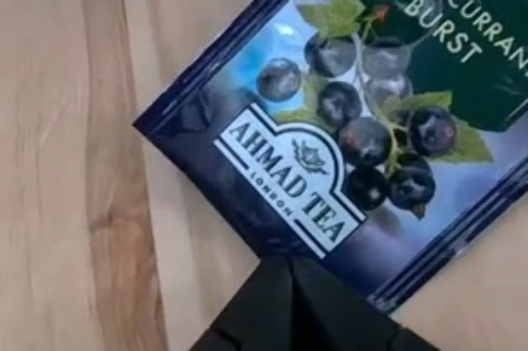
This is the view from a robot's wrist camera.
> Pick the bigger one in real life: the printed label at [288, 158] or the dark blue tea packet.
the dark blue tea packet
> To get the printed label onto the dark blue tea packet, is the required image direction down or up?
up
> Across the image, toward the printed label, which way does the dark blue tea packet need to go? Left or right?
left
